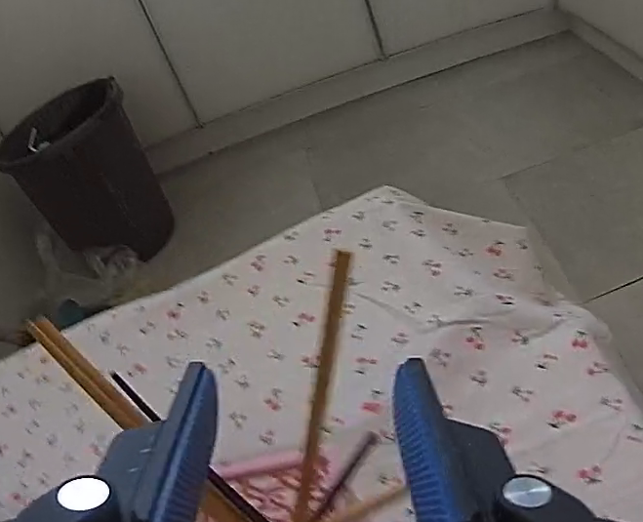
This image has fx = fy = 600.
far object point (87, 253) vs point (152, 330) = point (87, 253)
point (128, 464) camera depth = 88 mm
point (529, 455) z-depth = 345 mm
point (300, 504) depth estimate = 255 mm
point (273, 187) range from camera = 1126 mm
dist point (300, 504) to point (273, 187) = 909 mm
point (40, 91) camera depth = 1087 mm
